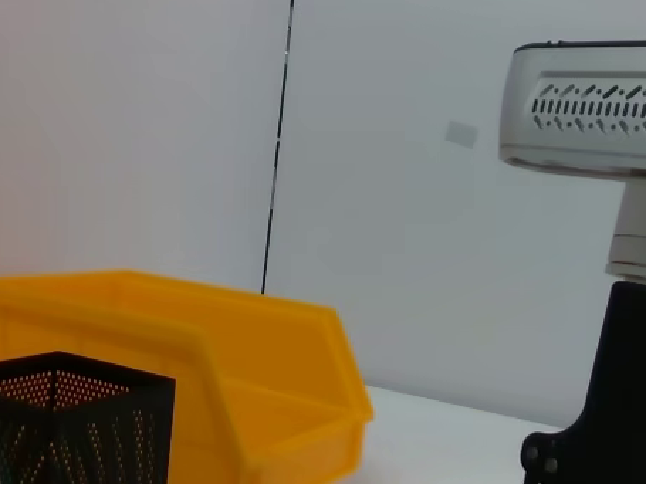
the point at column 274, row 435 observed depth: 21.7 inches
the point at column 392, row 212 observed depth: 33.9 inches
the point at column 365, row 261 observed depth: 34.4 inches
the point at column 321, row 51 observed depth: 35.0 inches
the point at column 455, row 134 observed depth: 32.9 inches
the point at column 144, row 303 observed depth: 23.8 inches
